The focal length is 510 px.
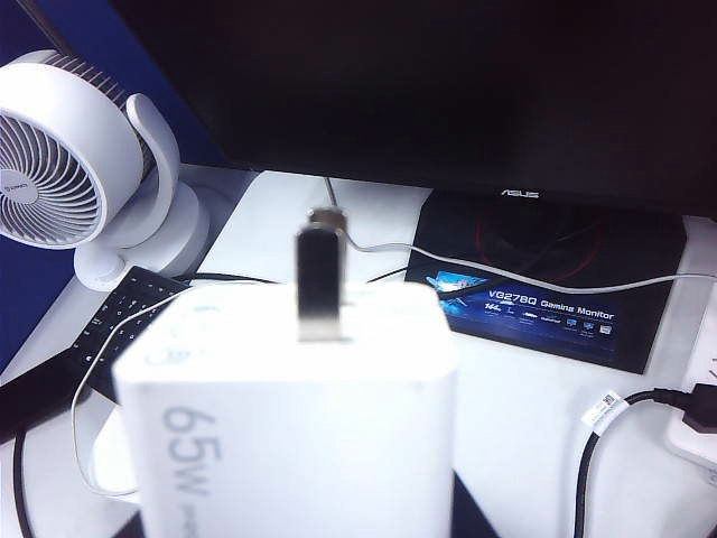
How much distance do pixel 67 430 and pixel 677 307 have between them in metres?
0.659

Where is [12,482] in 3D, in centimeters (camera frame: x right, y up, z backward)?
(-39.2, -23.9, -56.5)

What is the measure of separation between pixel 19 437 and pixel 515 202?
612 millimetres

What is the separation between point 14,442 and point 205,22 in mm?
527

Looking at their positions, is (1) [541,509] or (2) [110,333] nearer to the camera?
(1) [541,509]

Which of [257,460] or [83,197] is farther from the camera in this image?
[83,197]

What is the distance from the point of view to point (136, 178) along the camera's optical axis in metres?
0.653

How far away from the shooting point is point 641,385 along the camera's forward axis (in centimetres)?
44.8

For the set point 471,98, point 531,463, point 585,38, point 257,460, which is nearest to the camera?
point 257,460

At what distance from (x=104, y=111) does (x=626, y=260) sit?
0.588 meters

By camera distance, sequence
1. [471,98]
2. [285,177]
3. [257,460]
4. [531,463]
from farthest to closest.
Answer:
1. [285,177]
2. [531,463]
3. [471,98]
4. [257,460]

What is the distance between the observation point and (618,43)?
0.282 m

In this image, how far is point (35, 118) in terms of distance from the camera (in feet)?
1.698

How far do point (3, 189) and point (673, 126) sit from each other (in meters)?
0.641

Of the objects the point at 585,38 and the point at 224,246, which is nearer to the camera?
the point at 585,38

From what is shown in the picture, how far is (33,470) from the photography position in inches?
22.47

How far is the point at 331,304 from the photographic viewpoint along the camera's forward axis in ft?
0.245

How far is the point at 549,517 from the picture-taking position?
0.412 metres

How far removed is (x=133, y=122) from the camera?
621 mm

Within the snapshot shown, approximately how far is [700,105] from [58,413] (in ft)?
2.263

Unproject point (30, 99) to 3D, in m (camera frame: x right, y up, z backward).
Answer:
(-0.345, 0.174, -0.527)

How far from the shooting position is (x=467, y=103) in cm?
35.8

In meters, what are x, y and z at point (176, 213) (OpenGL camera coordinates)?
(-0.275, 0.079, -0.745)
